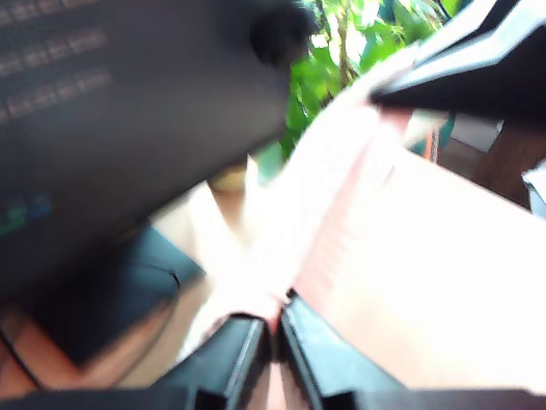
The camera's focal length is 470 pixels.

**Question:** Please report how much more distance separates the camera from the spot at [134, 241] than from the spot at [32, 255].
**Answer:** 19.7 cm

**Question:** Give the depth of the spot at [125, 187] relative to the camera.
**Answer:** 44.4 cm

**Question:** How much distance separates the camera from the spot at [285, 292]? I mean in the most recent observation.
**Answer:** 11.7 cm

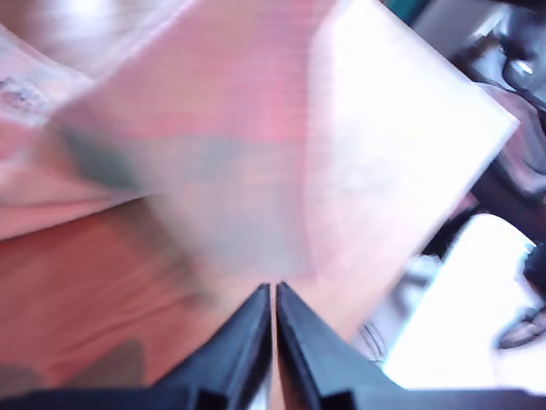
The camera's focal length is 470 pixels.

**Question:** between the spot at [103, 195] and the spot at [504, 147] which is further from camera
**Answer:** The spot at [504, 147]

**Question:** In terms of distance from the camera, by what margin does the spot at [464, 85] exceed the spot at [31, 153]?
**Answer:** 35.8 cm

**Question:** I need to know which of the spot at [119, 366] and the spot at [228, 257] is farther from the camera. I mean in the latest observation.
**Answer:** The spot at [228, 257]

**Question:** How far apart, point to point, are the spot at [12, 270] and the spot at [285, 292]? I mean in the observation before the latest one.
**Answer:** 34.7 cm

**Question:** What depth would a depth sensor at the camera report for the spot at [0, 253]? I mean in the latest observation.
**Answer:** 27.6 cm

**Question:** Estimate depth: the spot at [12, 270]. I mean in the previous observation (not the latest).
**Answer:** 38.5 cm

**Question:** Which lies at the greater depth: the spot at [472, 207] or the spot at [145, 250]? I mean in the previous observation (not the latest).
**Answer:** The spot at [472, 207]

